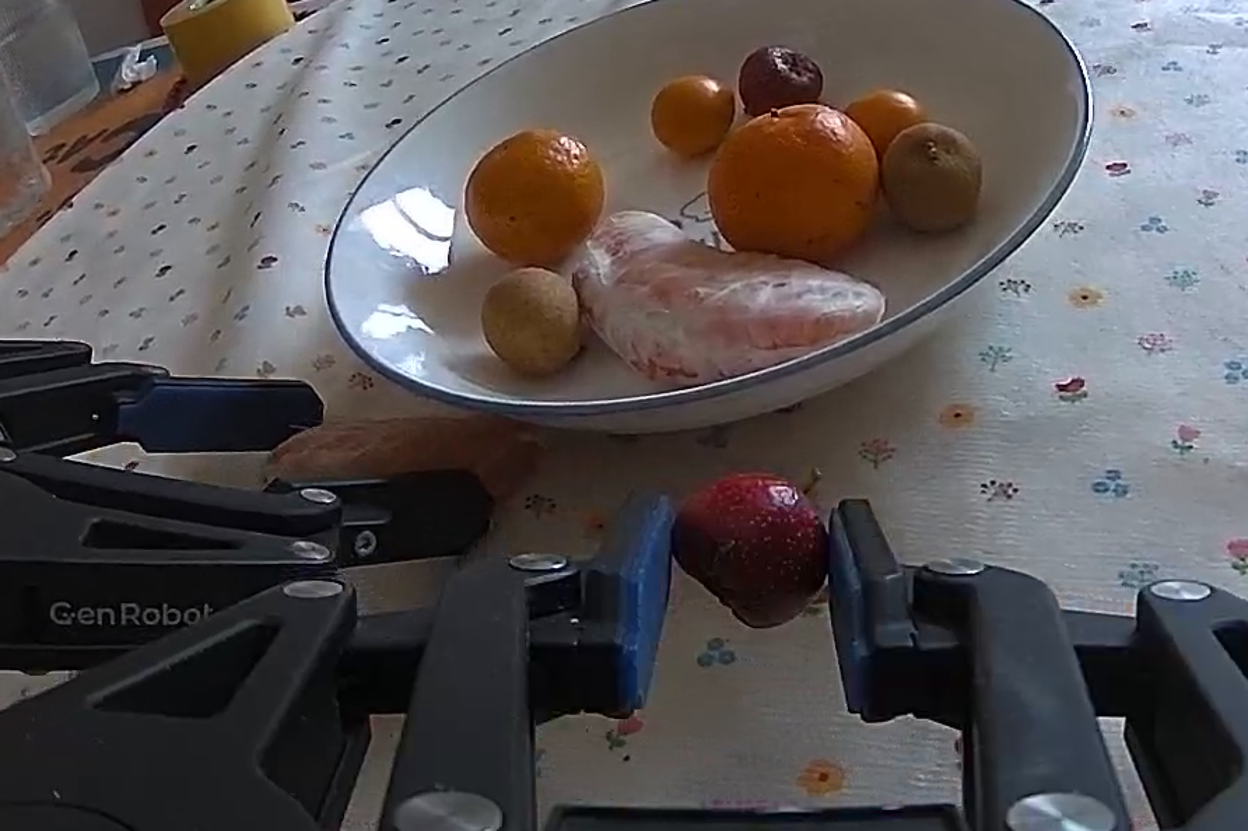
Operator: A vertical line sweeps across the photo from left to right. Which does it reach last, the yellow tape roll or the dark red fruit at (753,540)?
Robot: the dark red fruit
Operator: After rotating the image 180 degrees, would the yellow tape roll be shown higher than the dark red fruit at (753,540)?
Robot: no
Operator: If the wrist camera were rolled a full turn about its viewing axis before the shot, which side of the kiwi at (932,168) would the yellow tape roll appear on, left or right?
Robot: left
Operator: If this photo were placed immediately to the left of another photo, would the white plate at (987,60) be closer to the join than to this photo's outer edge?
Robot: yes
